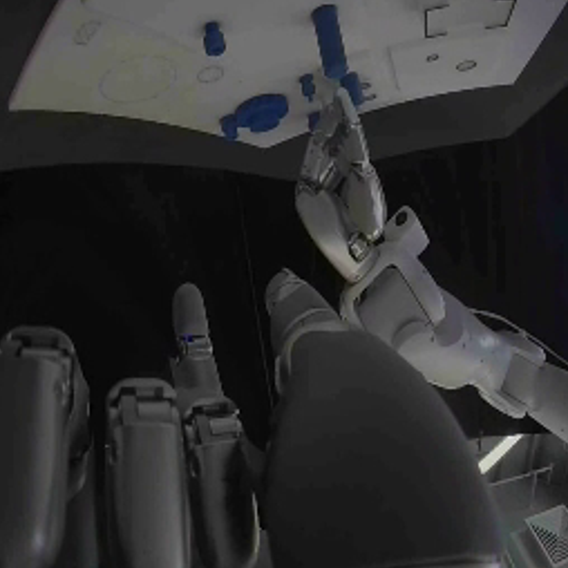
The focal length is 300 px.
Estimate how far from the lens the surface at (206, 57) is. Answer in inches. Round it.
The surface at (206, 57) has a depth from the camera of 9 in.
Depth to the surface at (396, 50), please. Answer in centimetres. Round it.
The surface at (396, 50) sits 25 cm from the camera.
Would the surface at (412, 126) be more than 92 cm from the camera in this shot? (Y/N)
N
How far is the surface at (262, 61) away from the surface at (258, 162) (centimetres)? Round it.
As the crow flies, the surface at (262, 61) to the surface at (258, 162) is 36 cm.
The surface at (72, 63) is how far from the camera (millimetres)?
From the lens, the surface at (72, 63) is about 158 mm away.
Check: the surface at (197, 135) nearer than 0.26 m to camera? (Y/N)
N
